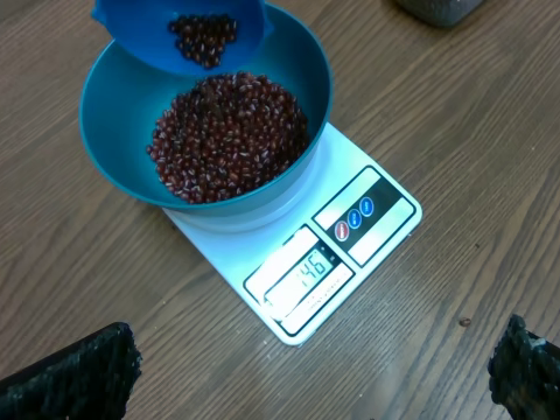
Query: Tell me the gap between the fingertips and the bowl at (130,91). In centimetres, please. A rough figure will do. Just the number.
Result: 27
Query: How far across, left or right, is the scale at (293,251) from the jaws (centimetres)? A rough figure will do. Just the number. Positive means right.
Result: -2
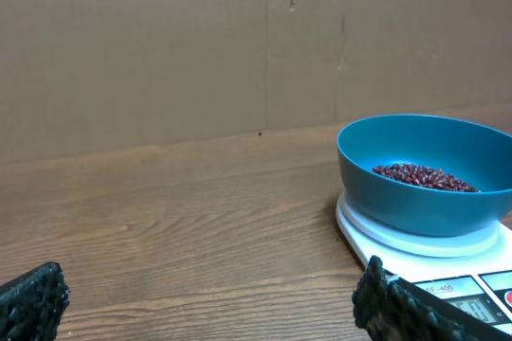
Query: Tell me the gap between the fingertips and the bowl at (457,146). In centimetres, please. A rough figure will do. Just the number.
Result: 37
Query: How far across, left or right, is the scale at (464,266) from the jaws (centimetres)? A rough figure will do. Just the number. Positive means right.
Result: 22
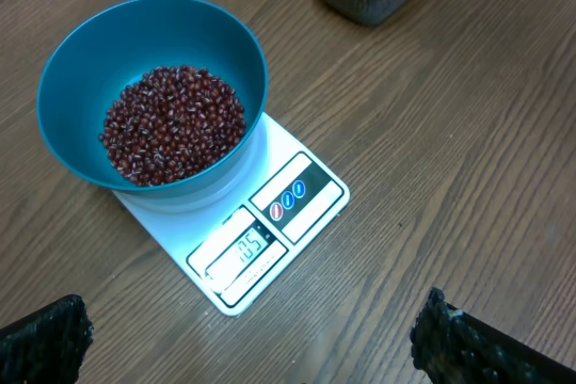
Query: Tell me the gap between the fingertips and the bright blue bowl at (148,33). In centimetres, please. A rough figure will do. Just the number.
Result: 28
Query: How far across, left or right, is the white scale at (234,229) from the jaws (centimetres)? A rough figure will do. Just the number. Positive means right.
Result: -2
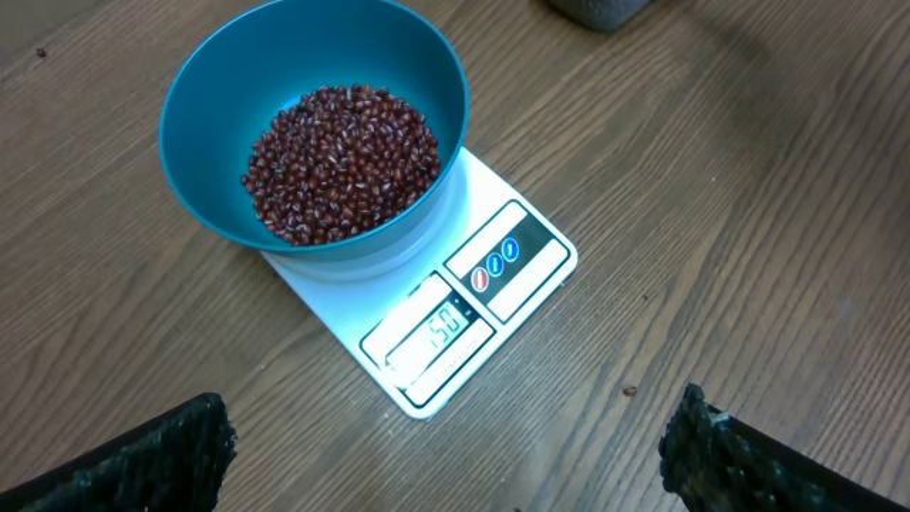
Query: Tell me the gap between the fingertips and the scale at (421,305). In centimetres, please. A rough figure will do. Just the number.
Result: 20
Query: How far across, left or right, is the bowl at (302,44) from the jaws (centimetres)? A rough figure will do. Just the number. Count right as positive.
Result: -10
